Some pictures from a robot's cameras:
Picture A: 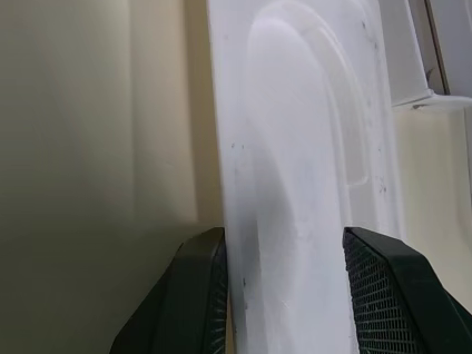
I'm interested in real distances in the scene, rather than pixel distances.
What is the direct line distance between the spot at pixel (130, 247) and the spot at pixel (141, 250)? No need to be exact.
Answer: 3 millimetres
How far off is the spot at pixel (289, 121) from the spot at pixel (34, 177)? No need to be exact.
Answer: 87 millimetres
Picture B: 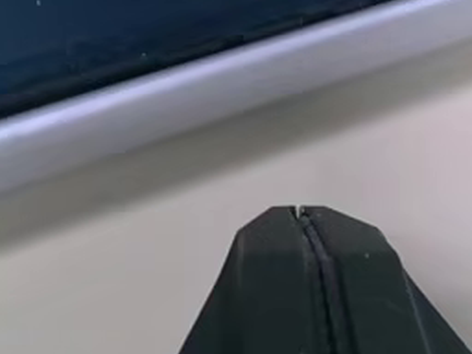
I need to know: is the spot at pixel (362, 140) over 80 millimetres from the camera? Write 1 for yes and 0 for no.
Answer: 1
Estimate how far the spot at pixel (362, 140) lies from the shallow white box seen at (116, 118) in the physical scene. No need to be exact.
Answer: 41 millimetres
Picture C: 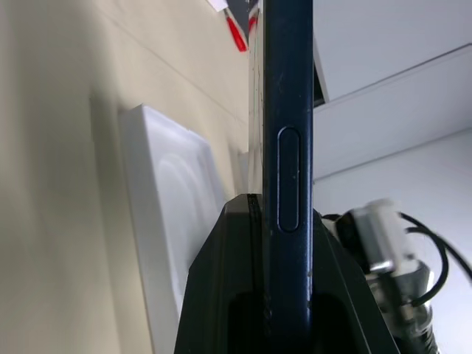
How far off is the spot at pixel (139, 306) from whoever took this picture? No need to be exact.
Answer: 177 millimetres
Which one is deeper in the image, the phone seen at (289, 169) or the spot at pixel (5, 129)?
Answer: the spot at pixel (5, 129)
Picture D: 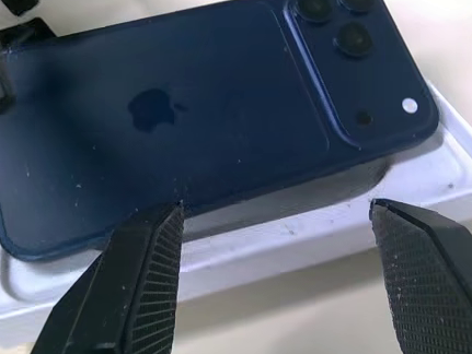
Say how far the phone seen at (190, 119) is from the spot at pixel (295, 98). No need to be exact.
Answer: 39 millimetres
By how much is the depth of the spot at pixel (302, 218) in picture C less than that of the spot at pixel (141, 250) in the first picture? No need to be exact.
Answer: 34 millimetres
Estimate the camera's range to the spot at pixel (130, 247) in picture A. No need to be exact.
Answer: 92 millimetres
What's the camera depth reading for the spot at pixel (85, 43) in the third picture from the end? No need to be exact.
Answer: 104 millimetres
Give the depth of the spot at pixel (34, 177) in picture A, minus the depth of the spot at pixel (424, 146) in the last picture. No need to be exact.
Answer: -90 millimetres
